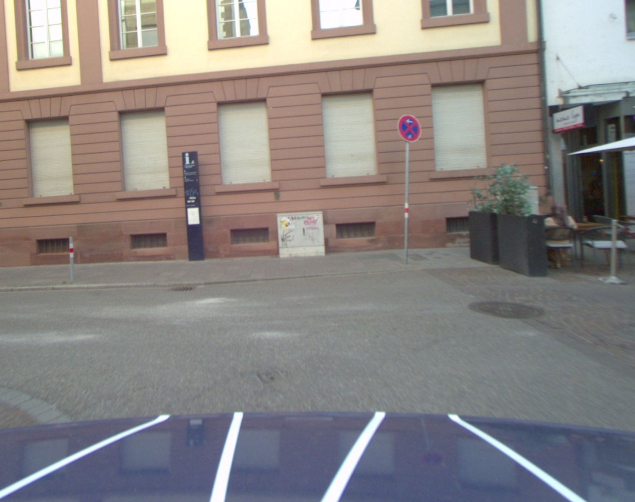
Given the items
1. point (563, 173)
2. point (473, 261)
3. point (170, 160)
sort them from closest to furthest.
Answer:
point (473, 261)
point (170, 160)
point (563, 173)

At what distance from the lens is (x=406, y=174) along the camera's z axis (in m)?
10.9

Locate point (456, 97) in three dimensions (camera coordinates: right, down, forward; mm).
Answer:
(3379, -3866, 10945)

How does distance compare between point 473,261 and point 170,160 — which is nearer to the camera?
point 473,261

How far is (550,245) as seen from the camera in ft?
26.3

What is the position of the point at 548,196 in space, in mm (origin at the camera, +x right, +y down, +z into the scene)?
(5390, -1393, 11220)

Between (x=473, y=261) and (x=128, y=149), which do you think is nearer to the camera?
(x=473, y=261)

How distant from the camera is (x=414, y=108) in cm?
1066

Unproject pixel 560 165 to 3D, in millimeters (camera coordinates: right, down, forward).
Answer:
(5679, -2121, 11174)

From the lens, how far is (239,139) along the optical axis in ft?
34.9

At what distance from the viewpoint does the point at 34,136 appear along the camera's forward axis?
33.3ft

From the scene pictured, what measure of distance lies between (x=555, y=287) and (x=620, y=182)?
7280mm

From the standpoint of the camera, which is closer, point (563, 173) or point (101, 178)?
point (101, 178)

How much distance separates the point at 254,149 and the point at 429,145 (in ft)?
14.3

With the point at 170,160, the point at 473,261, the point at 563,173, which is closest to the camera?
the point at 473,261

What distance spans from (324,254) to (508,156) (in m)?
5.03

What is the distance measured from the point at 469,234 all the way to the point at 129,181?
29.2 feet

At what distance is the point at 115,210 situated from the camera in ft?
34.0

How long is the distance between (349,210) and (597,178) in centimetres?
725

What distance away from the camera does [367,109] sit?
425 inches

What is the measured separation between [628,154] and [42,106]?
13782 mm

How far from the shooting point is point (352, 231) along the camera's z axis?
1116 cm

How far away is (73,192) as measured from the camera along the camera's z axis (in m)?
10.2
